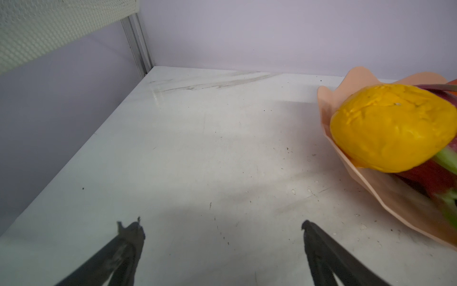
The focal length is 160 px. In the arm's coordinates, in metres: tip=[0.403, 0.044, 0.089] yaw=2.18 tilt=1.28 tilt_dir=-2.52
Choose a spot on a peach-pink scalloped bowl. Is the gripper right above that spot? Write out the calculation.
Peach-pink scalloped bowl: at (407, 205)
Going straight down, the gripper lands at: (225, 264)
Error right in the picture: about 0.185 m
Error up in the picture: about 0.042 m
Picture right, in the arm's axes = (cos(yaw), sin(yaw)) = (cos(2.18), sin(2.18)) = (-0.572, 0.820)
Picture up, in the arm's axes = (-sin(yaw), cos(yaw)) = (-0.820, -0.572)
Move = error right * picture right + error up * picture up = 0.185 * (-0.572, 0.820) + 0.042 * (-0.820, -0.572) = (-0.140, 0.128) m
Target = tip + move = (0.403, 0.044) + (-0.140, 0.128) = (0.263, 0.172) m
Length of the move = sqrt((-0.140)^2 + 0.128^2) = 0.190 m
Lined up (within 0.02 m)? 0.190 >= 0.02, so no
